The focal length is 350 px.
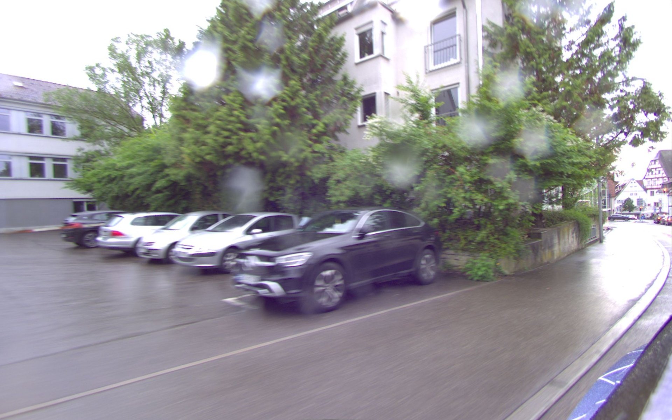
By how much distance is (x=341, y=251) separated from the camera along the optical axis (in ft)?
17.5

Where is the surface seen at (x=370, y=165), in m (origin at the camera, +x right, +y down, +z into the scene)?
(1.06, -1.07, 9.41)

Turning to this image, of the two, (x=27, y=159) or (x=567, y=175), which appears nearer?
(x=567, y=175)

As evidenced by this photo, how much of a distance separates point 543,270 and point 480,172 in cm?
353

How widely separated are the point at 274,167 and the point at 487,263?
23.4 feet

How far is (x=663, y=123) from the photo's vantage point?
909cm

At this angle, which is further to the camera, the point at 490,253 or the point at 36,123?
the point at 36,123

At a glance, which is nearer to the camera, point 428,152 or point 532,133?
point 532,133

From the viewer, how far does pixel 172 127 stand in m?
15.4

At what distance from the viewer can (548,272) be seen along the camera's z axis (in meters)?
8.27

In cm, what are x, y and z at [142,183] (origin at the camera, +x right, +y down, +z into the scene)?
(-918, -103, 1687)

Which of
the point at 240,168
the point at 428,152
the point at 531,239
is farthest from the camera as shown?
the point at 240,168

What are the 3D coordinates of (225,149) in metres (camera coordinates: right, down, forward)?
(-3.61, -1.83, 11.80)

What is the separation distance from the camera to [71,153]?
95.2ft

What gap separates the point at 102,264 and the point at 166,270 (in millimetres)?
2102

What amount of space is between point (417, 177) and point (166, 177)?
11892mm

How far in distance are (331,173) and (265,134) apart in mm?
2240

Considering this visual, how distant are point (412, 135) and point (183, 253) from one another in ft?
21.4

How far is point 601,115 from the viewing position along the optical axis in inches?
419

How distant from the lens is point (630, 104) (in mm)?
9111

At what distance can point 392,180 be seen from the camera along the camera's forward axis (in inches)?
369

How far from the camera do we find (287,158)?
10.3 m

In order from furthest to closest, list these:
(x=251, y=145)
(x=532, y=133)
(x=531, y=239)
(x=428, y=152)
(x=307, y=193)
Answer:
(x=307, y=193), (x=251, y=145), (x=428, y=152), (x=531, y=239), (x=532, y=133)
